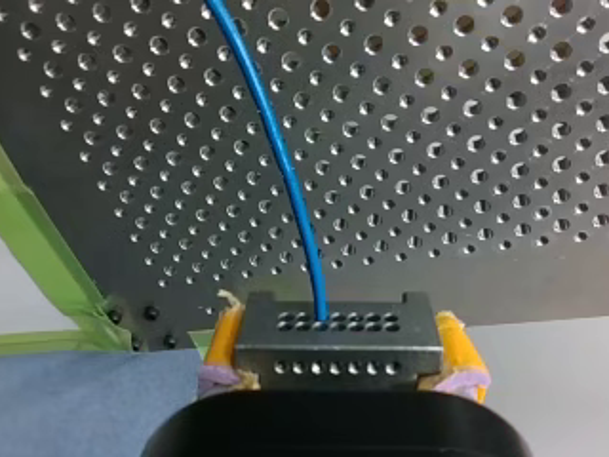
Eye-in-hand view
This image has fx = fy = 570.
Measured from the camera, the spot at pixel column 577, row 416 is 0.424 m away.
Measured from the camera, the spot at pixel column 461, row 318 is 0.368 m away.
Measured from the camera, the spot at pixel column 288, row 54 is 0.273 m away.
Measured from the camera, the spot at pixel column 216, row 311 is 0.398 m away.
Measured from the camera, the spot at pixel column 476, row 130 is 0.282 m away.
